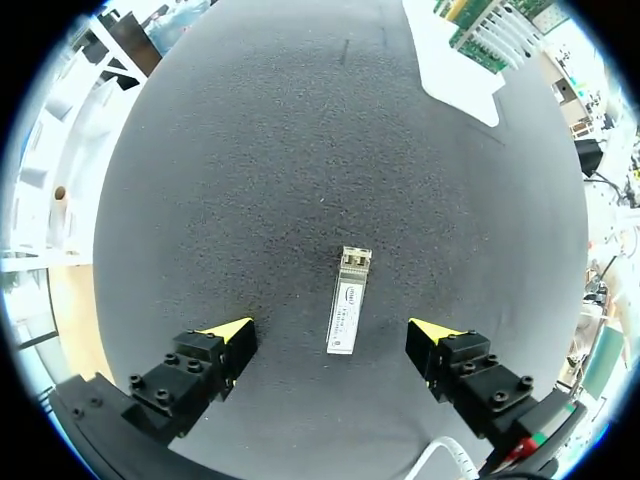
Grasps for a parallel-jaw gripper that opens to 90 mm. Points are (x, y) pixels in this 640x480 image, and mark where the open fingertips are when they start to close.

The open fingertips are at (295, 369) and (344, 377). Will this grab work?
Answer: No

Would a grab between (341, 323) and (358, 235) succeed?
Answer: No

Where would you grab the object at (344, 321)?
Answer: [[309, 300], [379, 305]]

